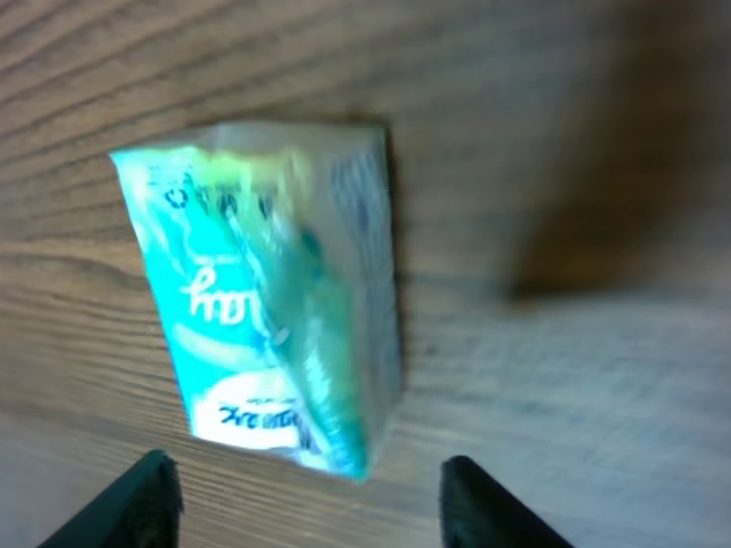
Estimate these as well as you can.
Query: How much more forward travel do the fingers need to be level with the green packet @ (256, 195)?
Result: Something like 1.3cm.
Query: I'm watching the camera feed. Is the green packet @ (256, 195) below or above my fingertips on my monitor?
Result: The green packet @ (256, 195) appears above the fingertips in the image.
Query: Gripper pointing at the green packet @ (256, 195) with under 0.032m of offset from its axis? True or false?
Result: False
